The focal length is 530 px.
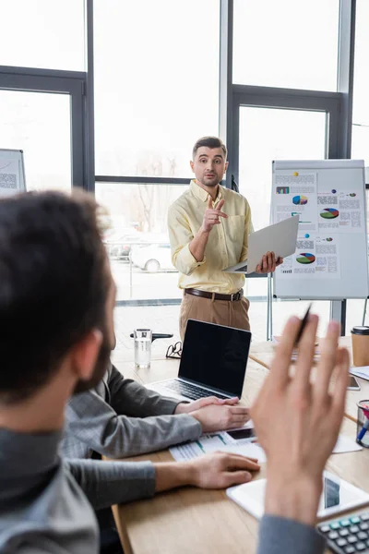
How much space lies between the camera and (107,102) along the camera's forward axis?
12.0 ft

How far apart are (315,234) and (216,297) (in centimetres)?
104

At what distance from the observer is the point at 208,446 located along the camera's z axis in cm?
127

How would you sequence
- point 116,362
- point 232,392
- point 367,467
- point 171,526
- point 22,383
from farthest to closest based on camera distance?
point 116,362
point 232,392
point 367,467
point 171,526
point 22,383

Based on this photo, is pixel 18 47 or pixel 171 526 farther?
pixel 18 47

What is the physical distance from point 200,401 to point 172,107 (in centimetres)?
282

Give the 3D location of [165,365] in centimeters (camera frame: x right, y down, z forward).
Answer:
(-7, 35, 207)

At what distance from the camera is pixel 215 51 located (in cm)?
389

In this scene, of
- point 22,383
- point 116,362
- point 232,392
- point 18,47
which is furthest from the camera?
point 18,47

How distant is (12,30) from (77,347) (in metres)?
3.44

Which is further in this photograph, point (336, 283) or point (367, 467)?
point (336, 283)

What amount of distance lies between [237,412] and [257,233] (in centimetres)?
121

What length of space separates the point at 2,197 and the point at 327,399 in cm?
46

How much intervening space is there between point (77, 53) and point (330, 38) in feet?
6.56

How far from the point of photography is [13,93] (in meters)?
3.49

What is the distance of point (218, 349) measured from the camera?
1.66 m

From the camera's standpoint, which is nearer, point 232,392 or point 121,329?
point 232,392

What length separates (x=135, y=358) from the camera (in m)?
2.08

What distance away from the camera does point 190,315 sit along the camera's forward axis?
3080 mm

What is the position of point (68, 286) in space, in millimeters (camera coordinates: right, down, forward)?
(-121, 10, 549)

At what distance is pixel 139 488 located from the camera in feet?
3.42

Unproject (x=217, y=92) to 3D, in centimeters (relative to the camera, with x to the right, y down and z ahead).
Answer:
(24, -137, 391)

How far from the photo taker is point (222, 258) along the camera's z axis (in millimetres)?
3105
